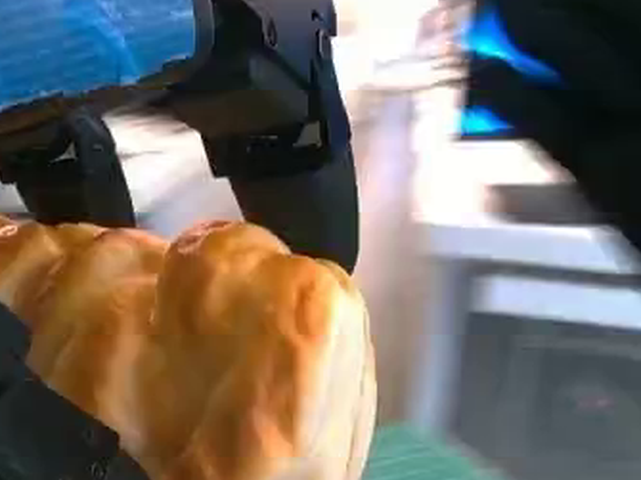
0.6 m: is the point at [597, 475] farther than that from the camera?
Yes.
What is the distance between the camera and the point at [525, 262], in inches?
43.5 in.
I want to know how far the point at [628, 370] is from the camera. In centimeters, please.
124.2 cm.
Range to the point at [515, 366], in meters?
1.256 m.
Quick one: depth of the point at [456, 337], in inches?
46.6 in.
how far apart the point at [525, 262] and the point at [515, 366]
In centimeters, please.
23.0 cm.
